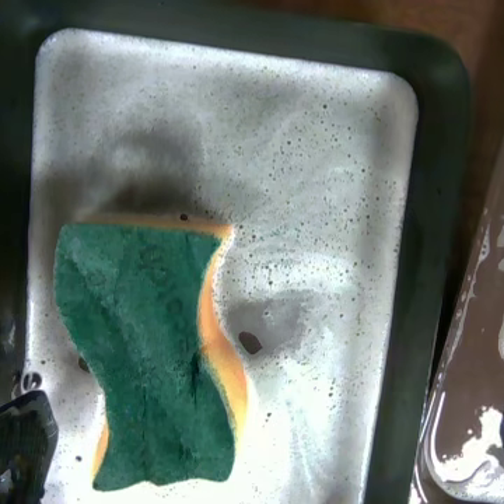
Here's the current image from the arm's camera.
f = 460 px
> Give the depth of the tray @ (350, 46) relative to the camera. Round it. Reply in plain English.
Looks like 0.21 m.
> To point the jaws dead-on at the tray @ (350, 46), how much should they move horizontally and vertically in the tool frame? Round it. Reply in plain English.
Go 0.03 m to the right and 0.07 m up.
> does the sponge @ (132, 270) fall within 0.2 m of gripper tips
yes
